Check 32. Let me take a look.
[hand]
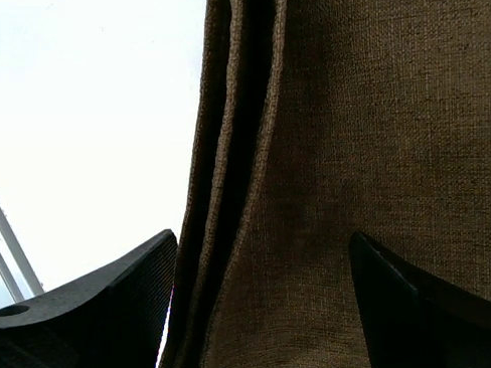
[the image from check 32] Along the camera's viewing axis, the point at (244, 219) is 148 mm out.
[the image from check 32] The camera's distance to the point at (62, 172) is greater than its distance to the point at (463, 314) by 147 mm.
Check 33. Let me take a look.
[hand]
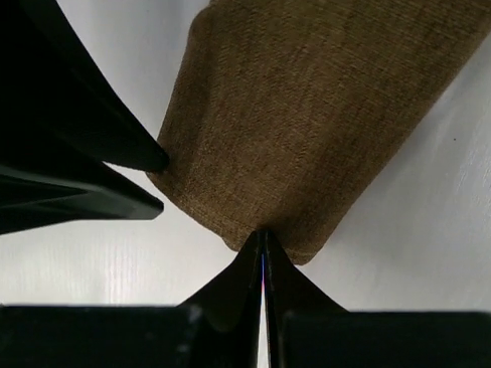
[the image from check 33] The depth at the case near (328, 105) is 126 mm.
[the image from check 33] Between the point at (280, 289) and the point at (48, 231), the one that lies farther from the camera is the point at (48, 231).
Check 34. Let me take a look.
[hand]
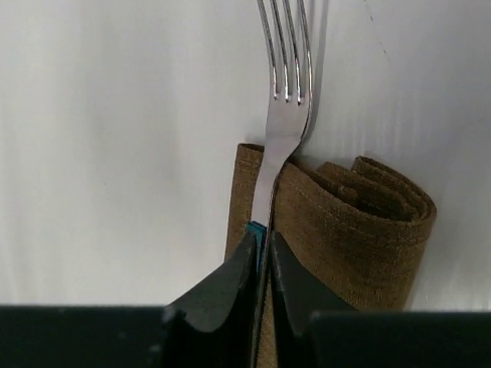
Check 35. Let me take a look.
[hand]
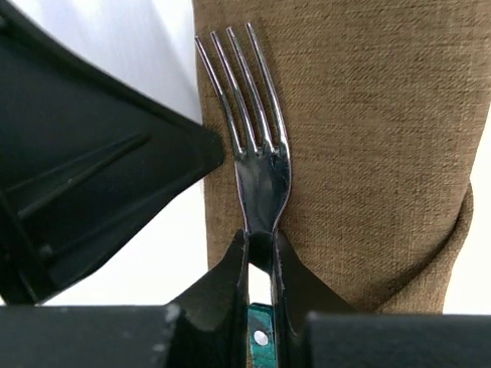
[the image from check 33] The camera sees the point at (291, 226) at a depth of 145 mm.
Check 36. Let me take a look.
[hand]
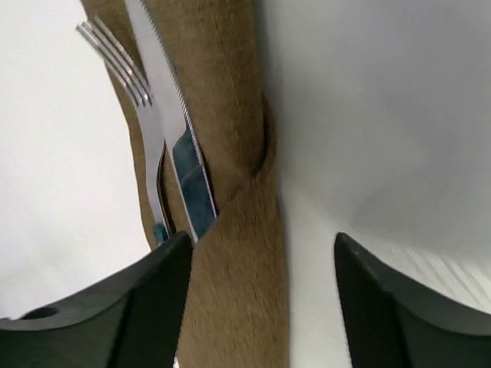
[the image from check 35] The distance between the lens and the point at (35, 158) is 98 mm.
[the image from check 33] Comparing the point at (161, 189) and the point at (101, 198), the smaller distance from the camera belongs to the point at (101, 198).
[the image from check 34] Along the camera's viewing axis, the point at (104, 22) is 257 mm out.
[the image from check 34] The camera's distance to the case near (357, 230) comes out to 132 mm.
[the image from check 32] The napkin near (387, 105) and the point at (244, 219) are 66 mm apart.
